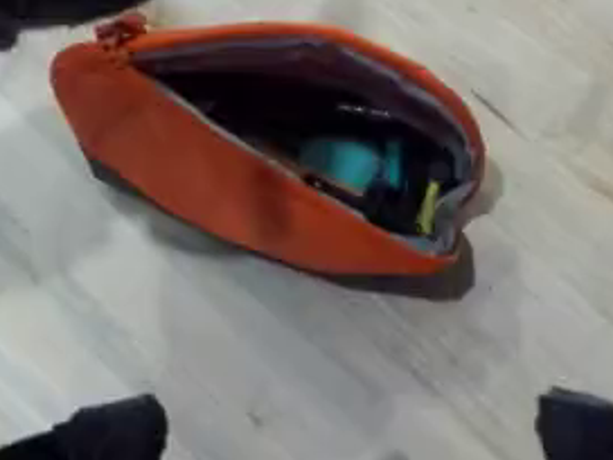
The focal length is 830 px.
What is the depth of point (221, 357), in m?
0.459
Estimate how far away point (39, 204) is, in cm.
49.0
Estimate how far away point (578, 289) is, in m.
0.424
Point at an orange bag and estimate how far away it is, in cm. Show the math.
Pixel: (307, 77)
Edge pixels: (61, 106), (482, 176)
Size in pixels = sqrt((482 - 61)**2 + (176 - 106)**2) = 427 px
True size ~ 22.1 cm
Depth = focal length * true size / size in pixels = 830 * 22.1 / 427 = 43.0 cm
